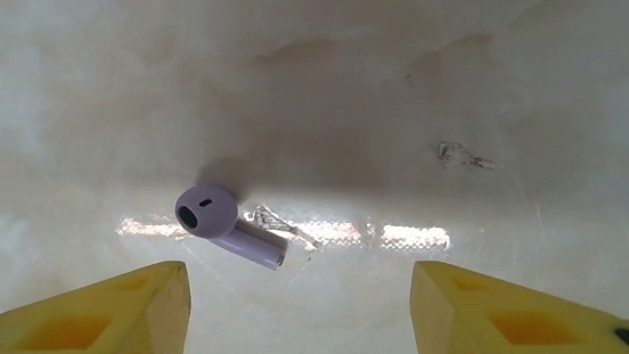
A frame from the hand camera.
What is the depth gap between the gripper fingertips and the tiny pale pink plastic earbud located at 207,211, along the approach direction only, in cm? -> 2.2
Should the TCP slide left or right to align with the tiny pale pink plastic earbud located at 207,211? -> left
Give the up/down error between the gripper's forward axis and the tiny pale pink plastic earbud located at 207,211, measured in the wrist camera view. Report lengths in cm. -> up by 0.2
